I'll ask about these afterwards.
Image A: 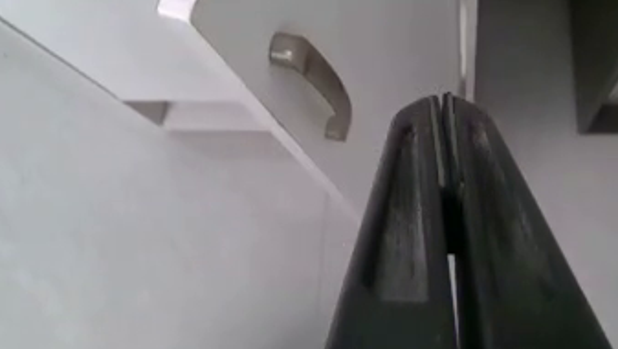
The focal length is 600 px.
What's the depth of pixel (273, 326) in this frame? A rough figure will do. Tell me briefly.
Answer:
About 1.03 m from the camera.
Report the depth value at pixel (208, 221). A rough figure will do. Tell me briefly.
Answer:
Somewhere near 1.10 m.
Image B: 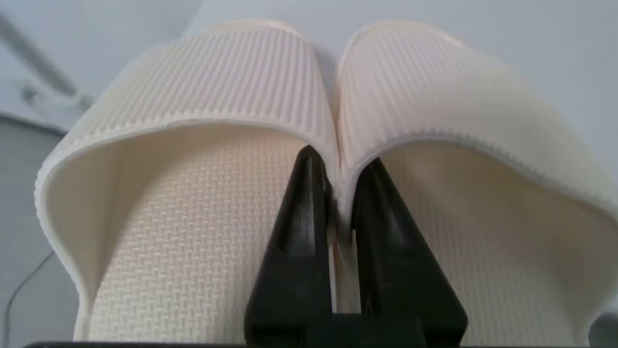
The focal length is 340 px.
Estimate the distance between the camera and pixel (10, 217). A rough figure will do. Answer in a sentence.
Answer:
The camera is 1.10 m from pixel (10, 217).
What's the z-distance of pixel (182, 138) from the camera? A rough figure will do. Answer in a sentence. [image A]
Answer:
It's 1.15 m away.
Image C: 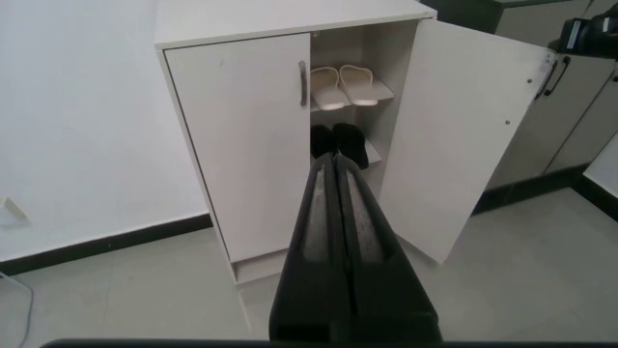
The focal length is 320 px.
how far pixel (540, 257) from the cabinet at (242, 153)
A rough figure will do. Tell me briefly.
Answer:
About 1.23 m, straight-line.
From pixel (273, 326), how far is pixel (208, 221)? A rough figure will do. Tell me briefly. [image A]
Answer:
About 0.22 m.
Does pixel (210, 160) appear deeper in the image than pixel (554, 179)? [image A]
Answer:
yep
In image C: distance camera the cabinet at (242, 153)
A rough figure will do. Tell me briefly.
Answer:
Roughly 0.75 m.
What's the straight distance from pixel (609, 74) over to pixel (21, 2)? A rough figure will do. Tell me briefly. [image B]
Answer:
About 0.82 m.
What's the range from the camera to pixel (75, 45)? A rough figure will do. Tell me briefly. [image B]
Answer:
Roughly 0.65 m from the viewpoint.
